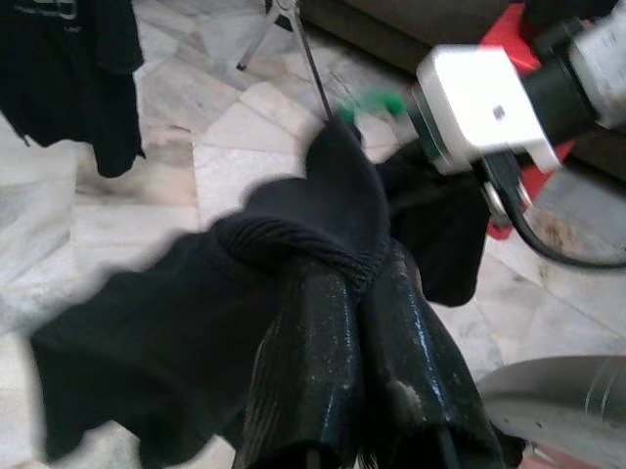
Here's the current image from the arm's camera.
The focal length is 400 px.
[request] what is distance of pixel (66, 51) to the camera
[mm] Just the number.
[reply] 682
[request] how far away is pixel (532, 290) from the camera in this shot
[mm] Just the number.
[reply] 1027
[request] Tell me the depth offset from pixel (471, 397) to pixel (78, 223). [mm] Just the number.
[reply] 906
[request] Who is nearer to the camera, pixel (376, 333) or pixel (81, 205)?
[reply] pixel (376, 333)
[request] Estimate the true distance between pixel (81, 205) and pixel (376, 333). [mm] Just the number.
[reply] 1116
